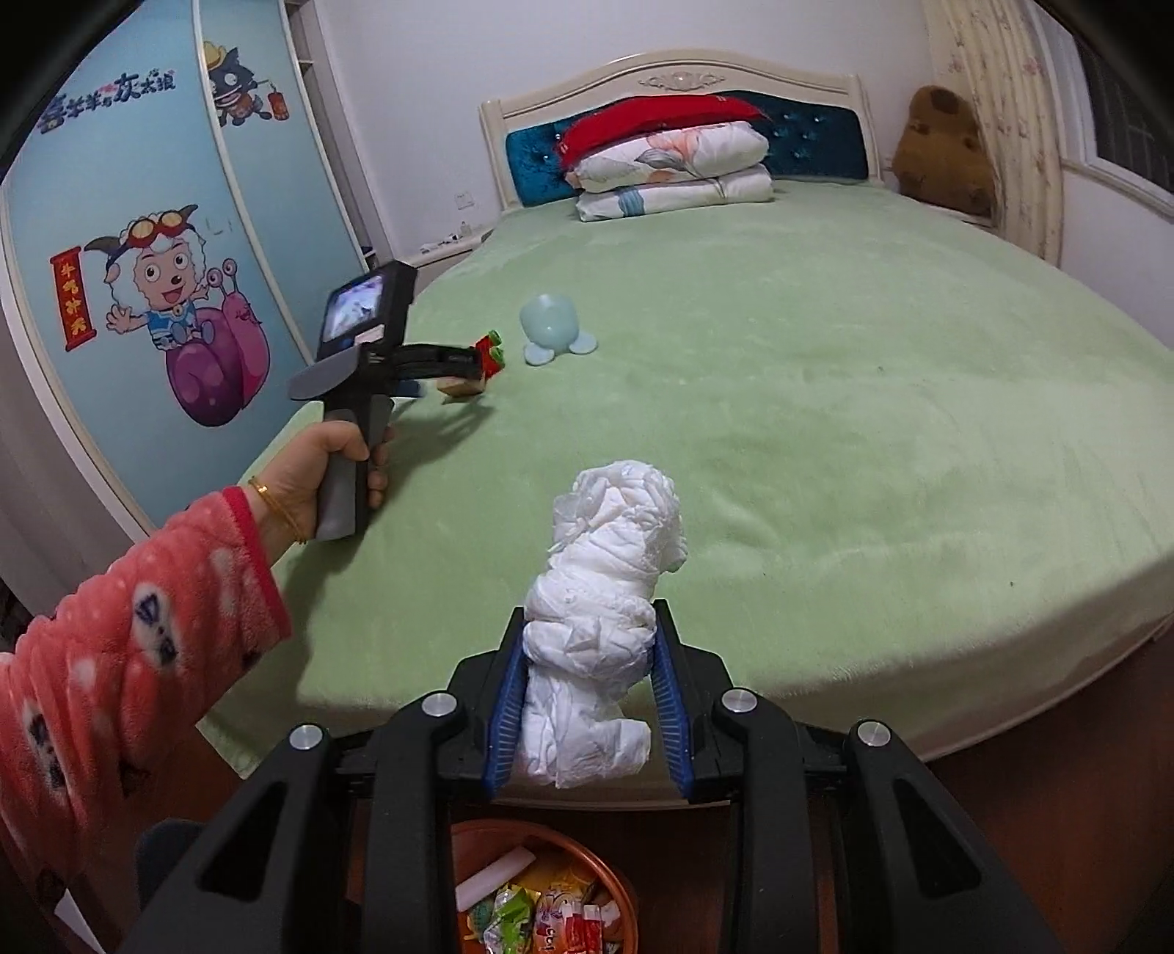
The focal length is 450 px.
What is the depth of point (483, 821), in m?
0.349
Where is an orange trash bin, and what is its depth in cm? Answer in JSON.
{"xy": [550, 887], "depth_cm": 38.3}
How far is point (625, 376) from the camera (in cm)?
38.7
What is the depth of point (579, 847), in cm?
33.2
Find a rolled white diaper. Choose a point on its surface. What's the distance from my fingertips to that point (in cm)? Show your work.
Where the fingertips would meet: pixel (594, 634), depth: about 12.9 cm
Rolled white diaper: pixel (606, 610), depth: about 10.7 cm
Ahead = object depth - fingertip depth = 10.7 - 12.9 = -2.2 cm
Right of the fingertips: about 0.3 cm
Down from the fingertips: about -1.3 cm
Distance = sqrt(ahead^2 + right^2 + down^2) = sqrt((-2.2)^2 + 0.3^2 + (-1.3)^2) = 2.6 cm
